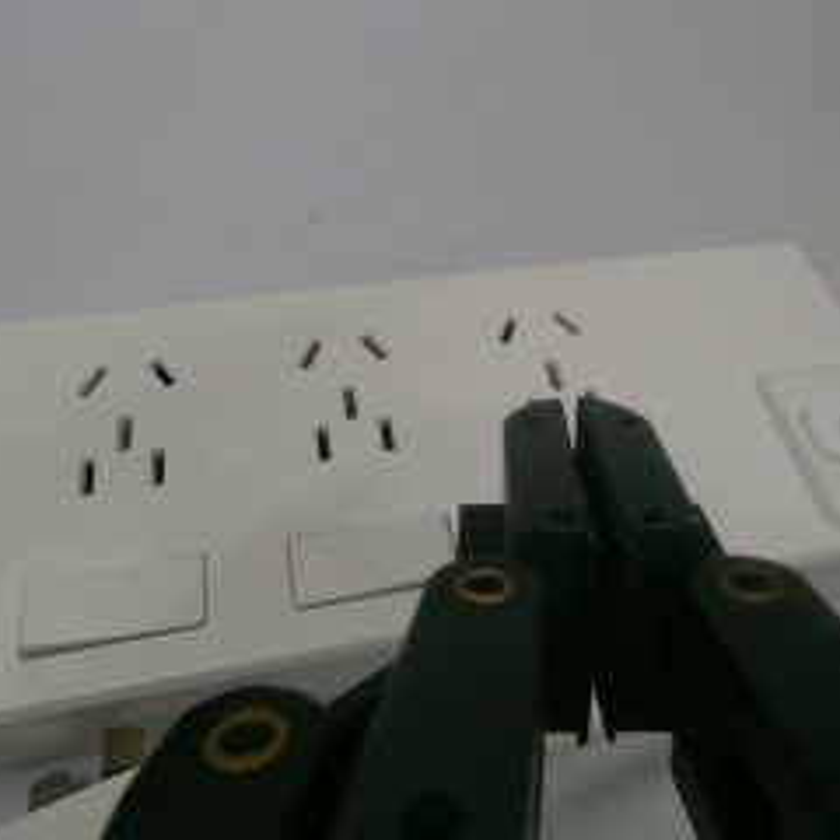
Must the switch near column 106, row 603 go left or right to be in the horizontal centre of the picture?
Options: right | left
right
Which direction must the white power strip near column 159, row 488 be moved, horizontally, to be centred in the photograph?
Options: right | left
right
